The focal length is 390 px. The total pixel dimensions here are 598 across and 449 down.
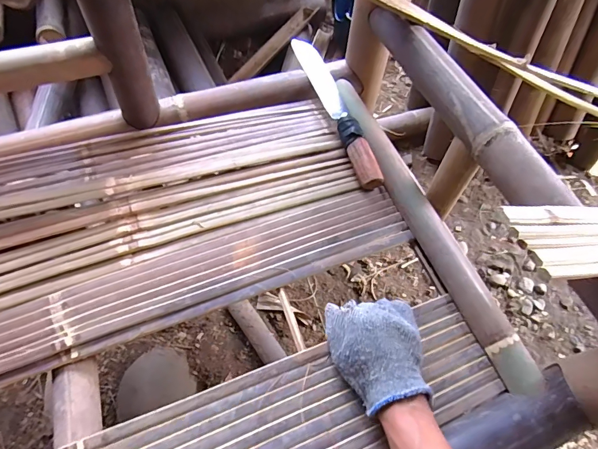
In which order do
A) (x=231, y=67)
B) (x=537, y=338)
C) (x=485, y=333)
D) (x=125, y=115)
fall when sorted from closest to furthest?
(x=485, y=333) < (x=125, y=115) < (x=537, y=338) < (x=231, y=67)

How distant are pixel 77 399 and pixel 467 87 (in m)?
0.600

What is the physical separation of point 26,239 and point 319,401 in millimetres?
441

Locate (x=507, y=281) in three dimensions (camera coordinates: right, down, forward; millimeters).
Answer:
(461, 127, 853)

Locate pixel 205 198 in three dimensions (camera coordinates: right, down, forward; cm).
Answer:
(-13.7, -3.8, 56.7)

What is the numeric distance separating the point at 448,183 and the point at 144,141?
47.7 cm

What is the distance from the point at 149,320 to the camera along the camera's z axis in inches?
18.27

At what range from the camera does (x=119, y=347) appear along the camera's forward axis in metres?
0.759

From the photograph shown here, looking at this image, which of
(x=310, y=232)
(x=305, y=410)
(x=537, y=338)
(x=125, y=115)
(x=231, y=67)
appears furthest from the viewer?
(x=231, y=67)

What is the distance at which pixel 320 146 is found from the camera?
0.646 meters

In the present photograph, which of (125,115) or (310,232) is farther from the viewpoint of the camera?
(125,115)

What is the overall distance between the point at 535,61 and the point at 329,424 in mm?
871

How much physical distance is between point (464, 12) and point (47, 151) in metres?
0.819

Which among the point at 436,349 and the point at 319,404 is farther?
the point at 436,349

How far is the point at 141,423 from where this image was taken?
1.339 feet

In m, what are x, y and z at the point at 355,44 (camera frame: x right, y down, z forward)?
(0.102, -0.326, 0.696)

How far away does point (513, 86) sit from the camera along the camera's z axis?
0.836m

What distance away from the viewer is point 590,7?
807 millimetres

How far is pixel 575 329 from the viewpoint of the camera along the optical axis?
0.809m

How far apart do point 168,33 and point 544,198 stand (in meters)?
0.937

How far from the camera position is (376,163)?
60.0 centimetres

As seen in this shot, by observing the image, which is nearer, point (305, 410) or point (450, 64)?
point (305, 410)

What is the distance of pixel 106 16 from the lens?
0.491 m
